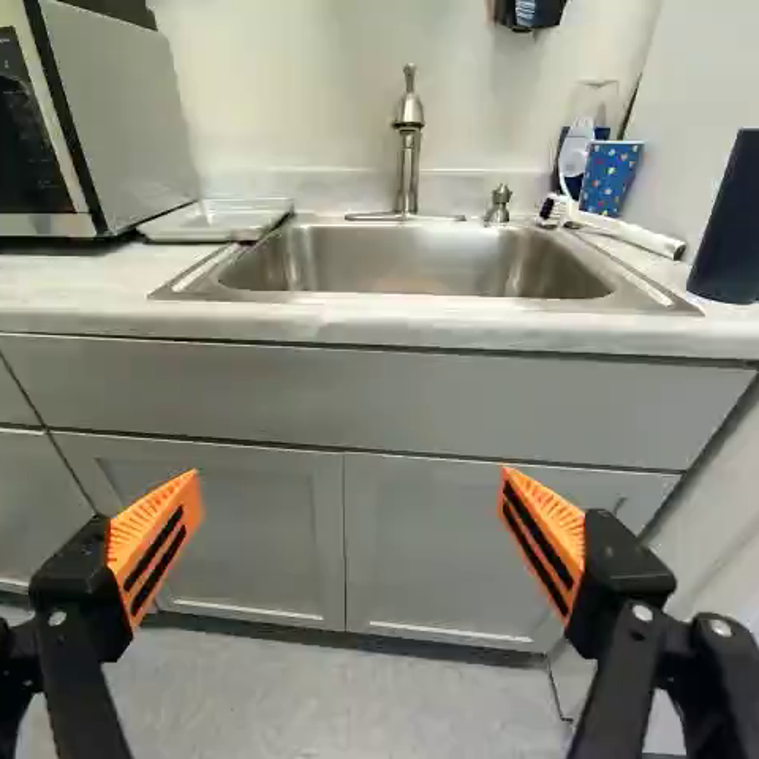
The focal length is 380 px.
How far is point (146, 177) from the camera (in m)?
0.71
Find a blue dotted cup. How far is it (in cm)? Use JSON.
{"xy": [614, 158], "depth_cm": 65.3}
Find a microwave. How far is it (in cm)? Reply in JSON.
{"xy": [56, 94], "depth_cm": 49.2}
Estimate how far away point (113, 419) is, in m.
0.53
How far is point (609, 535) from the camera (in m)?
0.12
